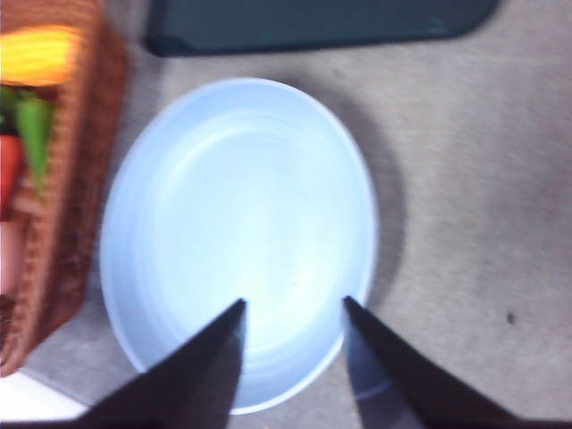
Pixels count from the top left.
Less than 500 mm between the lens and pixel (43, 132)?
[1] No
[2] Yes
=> [2]
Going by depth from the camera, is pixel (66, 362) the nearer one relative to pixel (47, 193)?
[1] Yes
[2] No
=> [2]
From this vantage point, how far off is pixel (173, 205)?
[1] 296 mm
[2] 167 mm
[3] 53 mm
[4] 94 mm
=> [1]
